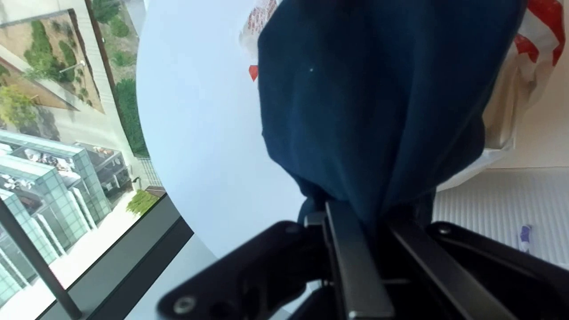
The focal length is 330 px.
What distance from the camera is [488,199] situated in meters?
0.41

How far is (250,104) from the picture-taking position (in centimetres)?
55.8

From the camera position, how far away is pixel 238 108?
57.6 centimetres

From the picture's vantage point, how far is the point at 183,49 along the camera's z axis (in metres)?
0.55

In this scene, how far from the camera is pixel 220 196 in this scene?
2.460ft

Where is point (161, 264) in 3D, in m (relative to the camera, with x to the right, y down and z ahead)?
(-0.562, 0.460, 1.466)

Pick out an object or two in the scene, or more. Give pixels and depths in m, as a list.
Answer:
- narrow strip (525, 234): 0.356 m

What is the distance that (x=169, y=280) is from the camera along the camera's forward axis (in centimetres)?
140.4

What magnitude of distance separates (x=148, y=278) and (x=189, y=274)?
172mm

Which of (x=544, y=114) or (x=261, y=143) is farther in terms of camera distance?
(x=261, y=143)

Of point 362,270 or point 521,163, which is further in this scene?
point 521,163

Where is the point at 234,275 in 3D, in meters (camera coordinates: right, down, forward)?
(-0.015, 0.032, 0.093)

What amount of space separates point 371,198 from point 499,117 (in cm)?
30.4

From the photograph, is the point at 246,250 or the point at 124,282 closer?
the point at 246,250

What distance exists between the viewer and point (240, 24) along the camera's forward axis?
0.48 metres

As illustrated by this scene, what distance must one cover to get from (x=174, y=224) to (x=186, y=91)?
1.20 m

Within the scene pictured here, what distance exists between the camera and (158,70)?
1.983 feet

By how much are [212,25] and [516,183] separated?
481 mm
